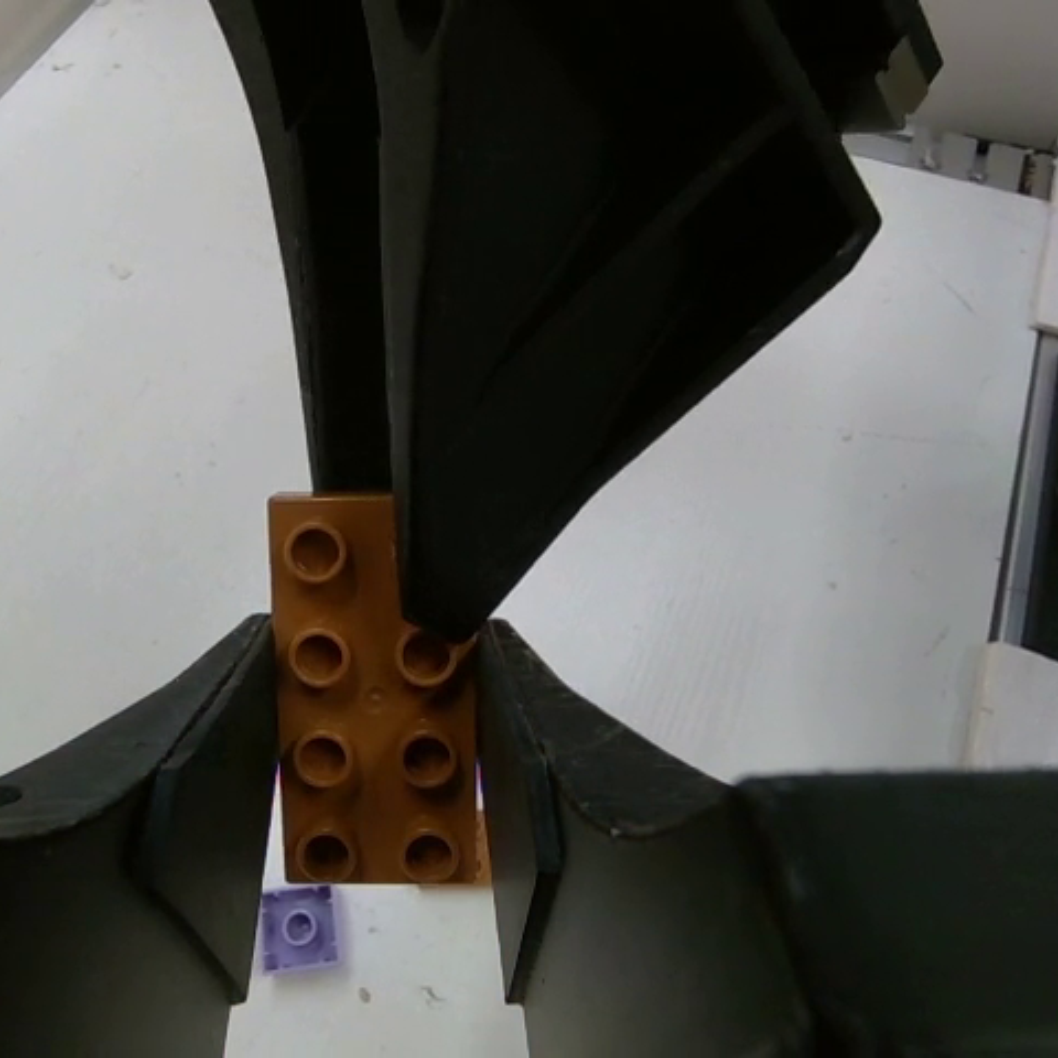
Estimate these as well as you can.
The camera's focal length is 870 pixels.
<question>How far off is the brown lego @ column 375, row 699 from whoever took this picture in inches?</question>
<answer>5.3 inches.</answer>
<question>Next: overall length of the brown lego @ column 375, row 699. In inches, please.</question>
<answer>2.4 inches.</answer>
<question>Would the brown lego @ column 375, row 699 go between two walls 2 inches apart? Return a boolean.</question>
<answer>True</answer>
